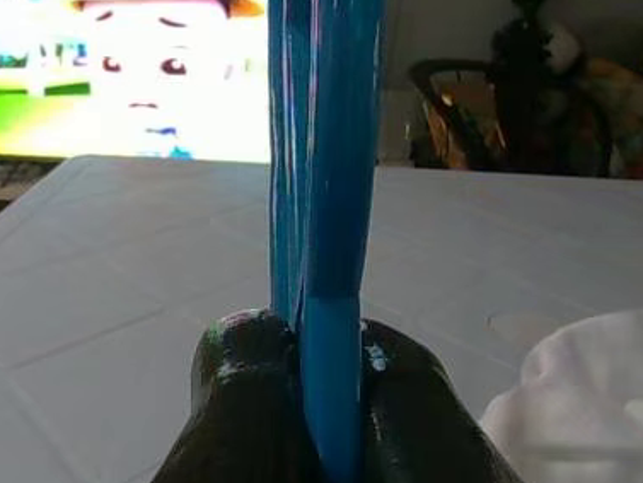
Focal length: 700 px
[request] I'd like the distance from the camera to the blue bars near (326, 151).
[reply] 7.1 centimeters
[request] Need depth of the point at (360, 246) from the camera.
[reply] 7.5 centimeters
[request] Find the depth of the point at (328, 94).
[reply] 7.1 centimeters
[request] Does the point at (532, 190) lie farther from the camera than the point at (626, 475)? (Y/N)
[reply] Y
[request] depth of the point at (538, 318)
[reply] 46.0 centimeters
